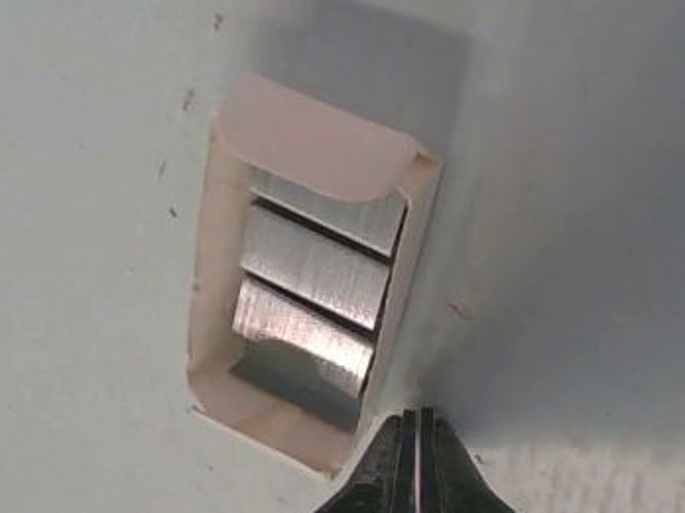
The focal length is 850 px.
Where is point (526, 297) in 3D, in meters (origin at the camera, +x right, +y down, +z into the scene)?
(0.029, 0.007, 0.131)

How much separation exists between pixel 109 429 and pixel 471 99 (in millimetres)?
118

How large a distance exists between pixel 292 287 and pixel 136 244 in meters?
0.039

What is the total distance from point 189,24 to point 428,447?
3.01 inches

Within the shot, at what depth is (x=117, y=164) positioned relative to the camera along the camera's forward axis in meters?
0.161

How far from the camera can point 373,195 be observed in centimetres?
11.3

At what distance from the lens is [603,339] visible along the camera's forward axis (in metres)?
0.128

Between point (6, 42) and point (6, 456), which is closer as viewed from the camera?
point (6, 42)

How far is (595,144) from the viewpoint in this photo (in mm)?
117

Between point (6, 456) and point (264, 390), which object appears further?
point (6, 456)

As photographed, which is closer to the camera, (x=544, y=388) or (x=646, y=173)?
(x=646, y=173)

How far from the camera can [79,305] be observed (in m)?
0.181

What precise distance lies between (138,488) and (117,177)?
0.253 ft

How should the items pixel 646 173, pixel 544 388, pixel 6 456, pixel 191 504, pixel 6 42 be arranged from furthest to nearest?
pixel 6 456
pixel 191 504
pixel 6 42
pixel 544 388
pixel 646 173

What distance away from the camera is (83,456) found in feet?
0.665

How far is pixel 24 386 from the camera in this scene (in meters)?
0.202

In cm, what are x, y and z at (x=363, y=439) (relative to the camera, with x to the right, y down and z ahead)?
(0.4, 3.4, 15.4)

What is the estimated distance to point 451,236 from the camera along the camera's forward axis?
0.439 feet

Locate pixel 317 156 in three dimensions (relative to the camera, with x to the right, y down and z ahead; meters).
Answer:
(-0.003, -0.013, 0.117)

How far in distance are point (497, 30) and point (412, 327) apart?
2.00 inches

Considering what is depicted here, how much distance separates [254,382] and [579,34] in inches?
3.25

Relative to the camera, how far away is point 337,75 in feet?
0.435

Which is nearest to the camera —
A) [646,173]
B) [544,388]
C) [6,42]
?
[646,173]
